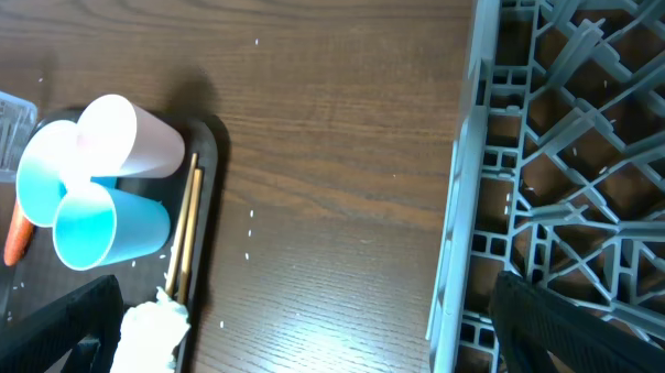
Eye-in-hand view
Input: I need the distance from the fingertips to the light-blue cup at <88, 239>. In cm, please. Format: JSON
Output: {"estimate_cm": 32.8}
